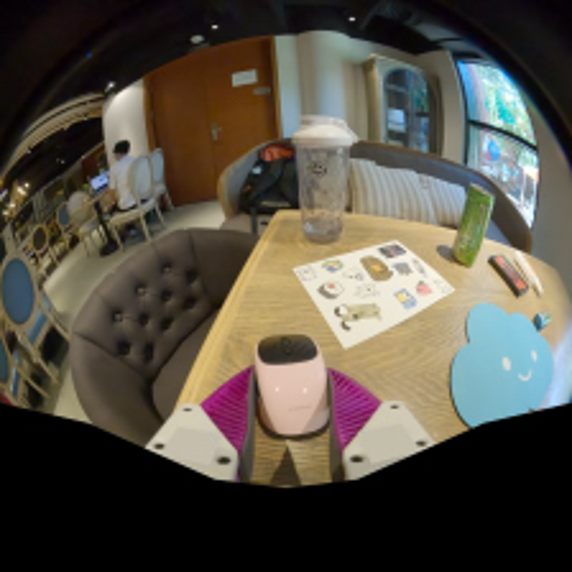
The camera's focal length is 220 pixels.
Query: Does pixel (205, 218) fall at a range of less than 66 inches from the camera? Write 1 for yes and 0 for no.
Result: 0
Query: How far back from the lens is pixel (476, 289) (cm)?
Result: Roughly 27 centimeters.
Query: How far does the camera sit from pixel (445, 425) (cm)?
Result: I'd say 14 centimeters.
